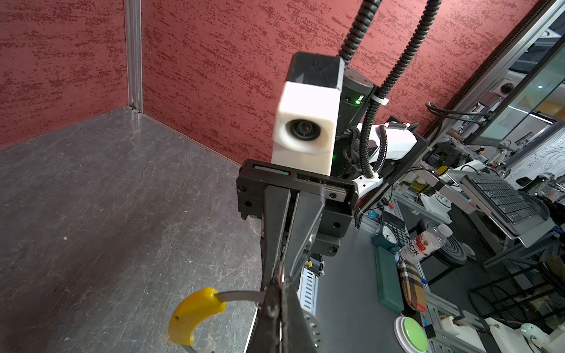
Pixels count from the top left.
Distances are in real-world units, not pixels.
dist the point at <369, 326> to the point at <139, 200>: 69.4 cm
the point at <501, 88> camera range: 51.0 cm
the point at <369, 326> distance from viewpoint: 53.6 cm
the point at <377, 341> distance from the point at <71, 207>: 80.2 cm
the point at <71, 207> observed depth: 45.1 cm
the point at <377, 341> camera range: 51.5 cm
